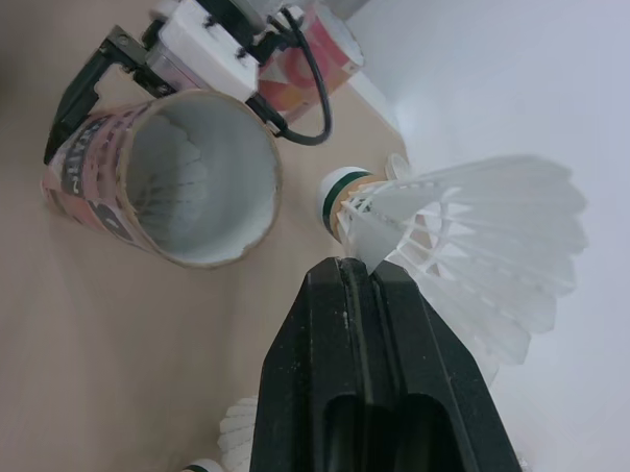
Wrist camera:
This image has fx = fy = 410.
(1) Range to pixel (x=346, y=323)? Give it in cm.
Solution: 6.7 centimetres from the camera.
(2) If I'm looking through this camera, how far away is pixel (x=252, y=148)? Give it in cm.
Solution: That's 18.3 centimetres.
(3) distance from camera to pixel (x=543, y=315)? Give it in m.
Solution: Pixel (x=543, y=315) sits about 0.114 metres away.
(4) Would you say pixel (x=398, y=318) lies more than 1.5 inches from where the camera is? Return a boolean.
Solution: true
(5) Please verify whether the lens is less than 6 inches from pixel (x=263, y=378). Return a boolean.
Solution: true
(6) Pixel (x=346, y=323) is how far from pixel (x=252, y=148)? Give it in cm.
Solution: Estimated: 13.2 centimetres.
